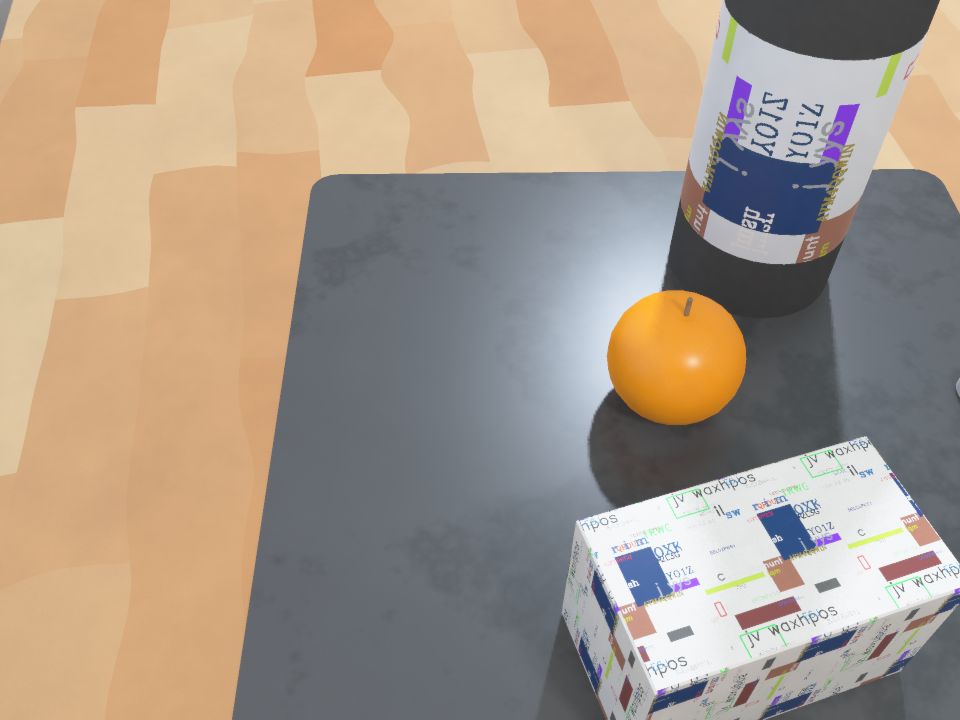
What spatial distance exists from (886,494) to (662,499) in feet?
0.270

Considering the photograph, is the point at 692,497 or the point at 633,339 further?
the point at 633,339

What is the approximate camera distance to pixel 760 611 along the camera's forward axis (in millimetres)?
315

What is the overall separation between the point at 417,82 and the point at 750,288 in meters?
0.285

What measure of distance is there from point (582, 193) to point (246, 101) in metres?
0.238

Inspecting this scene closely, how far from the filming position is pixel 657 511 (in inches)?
13.36

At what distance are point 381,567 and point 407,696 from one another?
0.190 feet

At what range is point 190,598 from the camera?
15.71 inches

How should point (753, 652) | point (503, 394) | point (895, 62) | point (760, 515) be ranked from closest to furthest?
point (753, 652) < point (760, 515) < point (895, 62) < point (503, 394)

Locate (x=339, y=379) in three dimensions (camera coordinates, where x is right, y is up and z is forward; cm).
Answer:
(-7.1, -1.0, 47.6)

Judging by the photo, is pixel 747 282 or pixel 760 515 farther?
pixel 747 282

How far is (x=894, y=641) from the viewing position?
1.122 feet

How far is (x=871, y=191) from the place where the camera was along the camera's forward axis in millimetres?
572

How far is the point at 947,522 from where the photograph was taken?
424 millimetres

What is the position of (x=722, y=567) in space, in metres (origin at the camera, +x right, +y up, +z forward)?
(0.084, -0.072, 0.325)

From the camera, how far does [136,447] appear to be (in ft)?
1.473

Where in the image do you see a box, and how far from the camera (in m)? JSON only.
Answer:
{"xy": [757, 589], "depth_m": 0.320}

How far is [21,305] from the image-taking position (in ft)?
1.669
